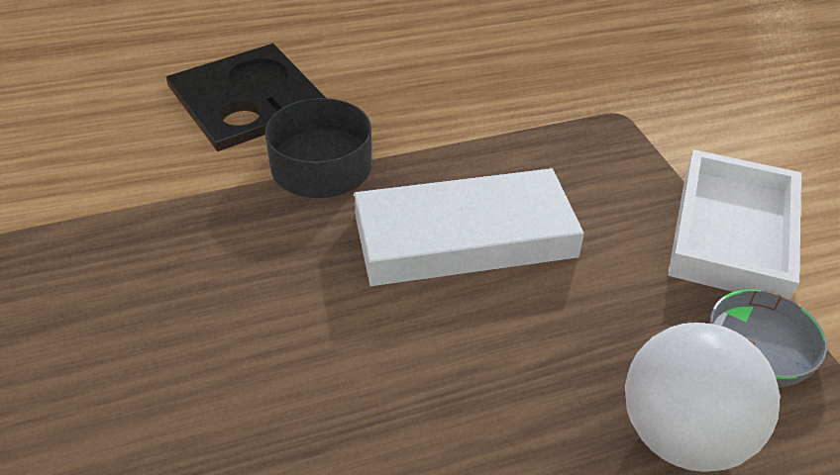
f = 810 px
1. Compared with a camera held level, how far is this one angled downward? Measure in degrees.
45
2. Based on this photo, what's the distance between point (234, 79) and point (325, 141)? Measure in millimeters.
103
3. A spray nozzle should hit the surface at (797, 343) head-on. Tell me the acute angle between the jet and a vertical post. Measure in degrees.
0
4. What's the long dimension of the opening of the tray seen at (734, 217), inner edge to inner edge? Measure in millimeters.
87
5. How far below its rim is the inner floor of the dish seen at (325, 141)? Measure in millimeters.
25
